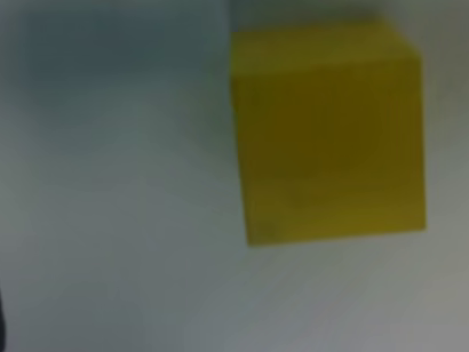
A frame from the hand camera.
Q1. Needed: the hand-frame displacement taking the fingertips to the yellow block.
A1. 1 cm right, 2 cm up and 3 cm forward, relative to the hand.

